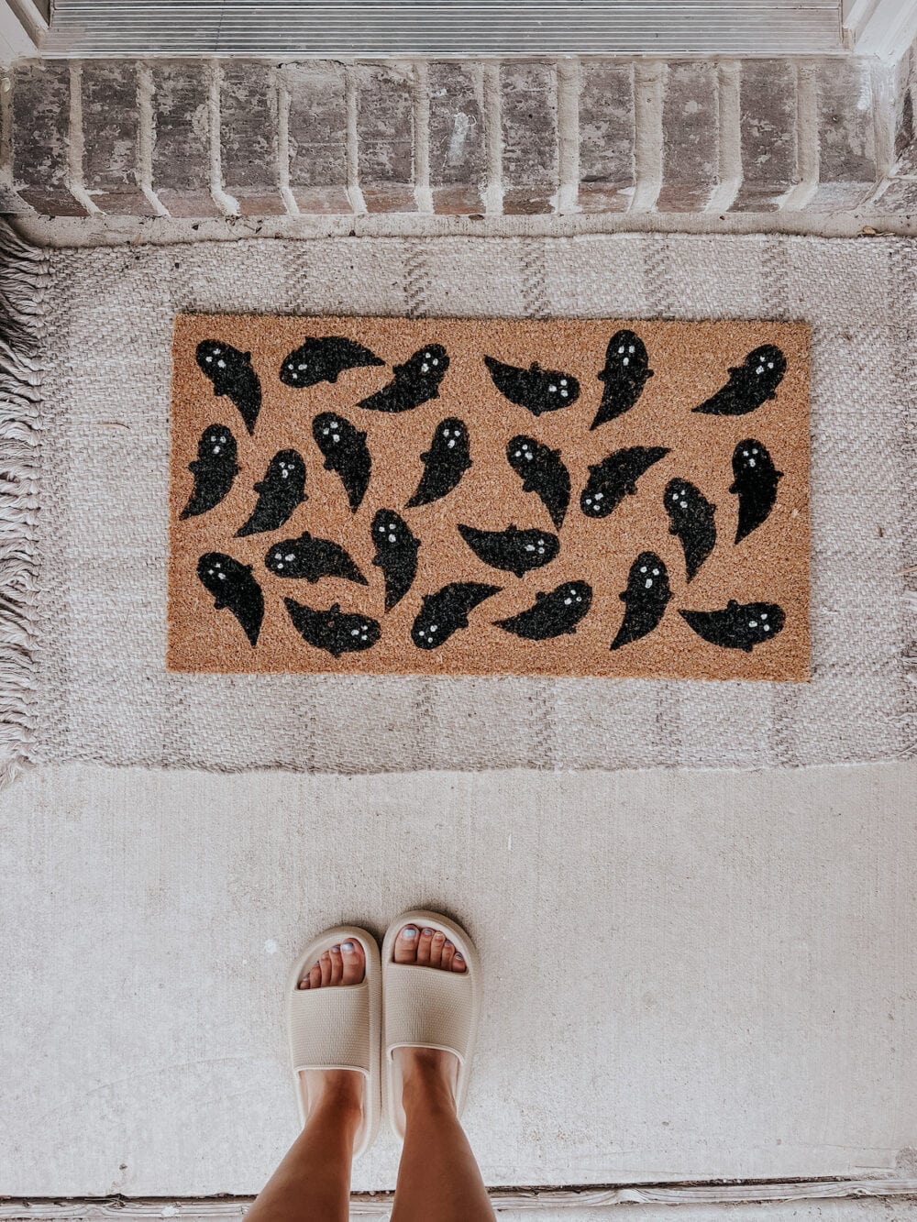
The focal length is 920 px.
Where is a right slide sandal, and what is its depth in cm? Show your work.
Location: (428, 1009)
Opposite edges: (402, 1137), (438, 914)
Apparent size = √((438 − 402)² + (1137 − 914)²) = 226 px
Real size ≈ 26.1 cm
Distance from the camera = focal length × real size / apparent size = 920 × 26.1 / 226 = 106.2 cm
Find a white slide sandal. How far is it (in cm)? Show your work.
Location: (337, 1026)
Opposite edges: (330, 930), (355, 1155)
Apparent size = √((355 − 330)² + (1155 − 930)²) = 226 px
Real size ≈ 26.1 cm
Distance from the camera = focal length × real size / apparent size = 920 × 26.1 / 226 = 106.2 cm
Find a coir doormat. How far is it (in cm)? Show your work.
Location: (491, 495)
Opposite edges: (172, 490), (803, 500)
Apparent size = √((803 − 172)² + (500 − 490)²) = 631 px
Real size ≈ 72.8 cm
Distance from the camera = focal length × real size / apparent size = 920 × 72.8 / 631 = 106.1 cm
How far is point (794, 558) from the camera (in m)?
1.063
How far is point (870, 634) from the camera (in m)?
1.078
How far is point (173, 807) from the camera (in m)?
1.080
